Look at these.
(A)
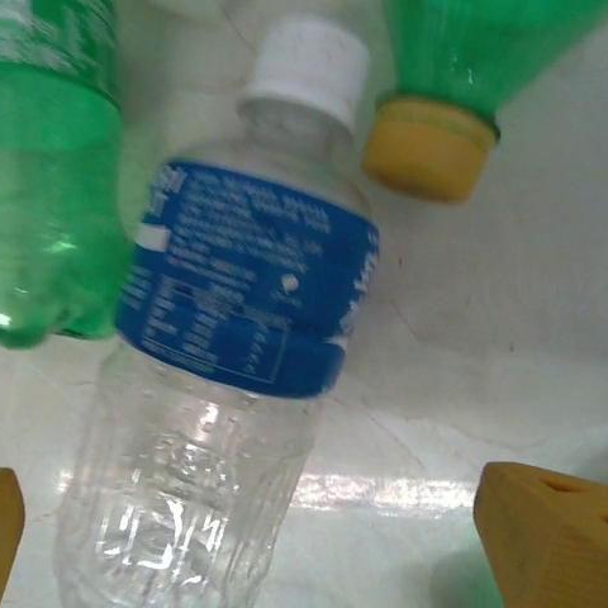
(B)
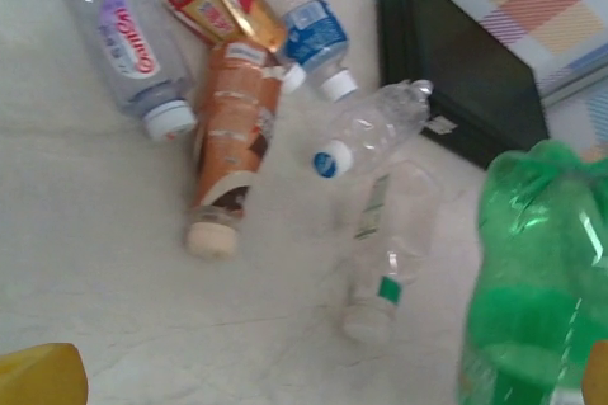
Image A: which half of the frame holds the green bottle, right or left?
left
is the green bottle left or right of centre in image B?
right
